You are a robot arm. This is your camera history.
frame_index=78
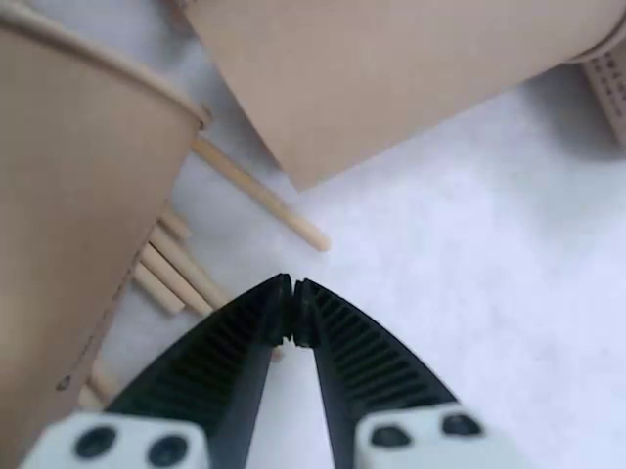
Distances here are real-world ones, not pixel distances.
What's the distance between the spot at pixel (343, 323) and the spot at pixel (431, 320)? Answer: 2.0 inches
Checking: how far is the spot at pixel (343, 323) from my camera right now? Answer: 4.4 inches
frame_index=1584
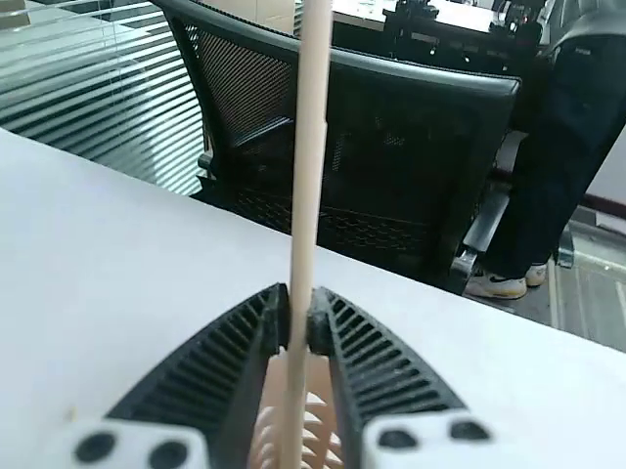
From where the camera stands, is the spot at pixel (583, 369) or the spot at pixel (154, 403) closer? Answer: The spot at pixel (154, 403)
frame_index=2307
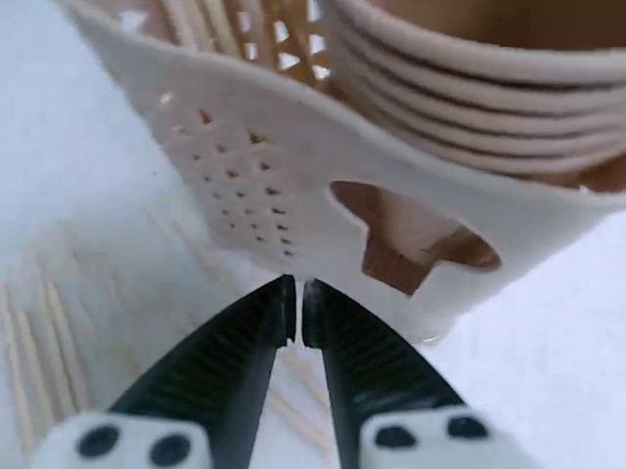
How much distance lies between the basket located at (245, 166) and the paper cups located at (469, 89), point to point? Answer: 3.4 inches
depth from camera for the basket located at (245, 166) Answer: 5.7 inches
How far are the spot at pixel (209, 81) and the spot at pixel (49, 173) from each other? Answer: 8.8 inches
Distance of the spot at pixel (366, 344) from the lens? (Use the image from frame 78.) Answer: 4.0 inches
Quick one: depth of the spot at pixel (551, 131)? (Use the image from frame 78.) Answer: 6.1 inches
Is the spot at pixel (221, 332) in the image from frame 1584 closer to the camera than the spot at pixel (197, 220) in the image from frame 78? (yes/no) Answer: Yes
